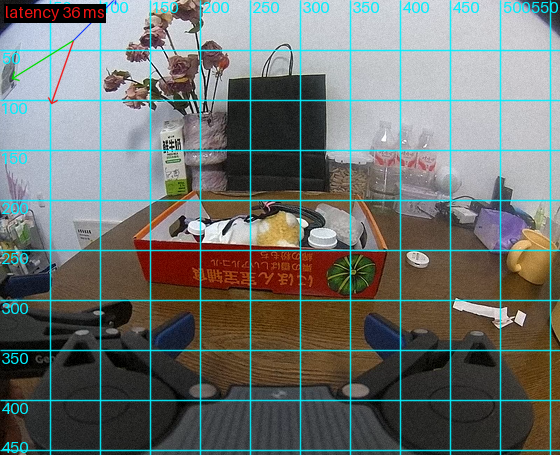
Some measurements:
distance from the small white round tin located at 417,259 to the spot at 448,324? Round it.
14 cm
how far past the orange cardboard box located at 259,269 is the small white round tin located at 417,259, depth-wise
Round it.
8 cm
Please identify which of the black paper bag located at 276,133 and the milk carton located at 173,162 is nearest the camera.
The black paper bag
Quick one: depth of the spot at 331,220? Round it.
40 cm
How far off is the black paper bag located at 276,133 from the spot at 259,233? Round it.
36 cm
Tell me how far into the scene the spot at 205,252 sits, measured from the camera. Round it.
30 cm
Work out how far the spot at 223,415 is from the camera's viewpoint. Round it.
5 cm
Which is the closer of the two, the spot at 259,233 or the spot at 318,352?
The spot at 318,352
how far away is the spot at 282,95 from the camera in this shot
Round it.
54 cm
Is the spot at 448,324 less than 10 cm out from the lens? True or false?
False
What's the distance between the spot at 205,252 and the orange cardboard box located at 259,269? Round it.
7 cm
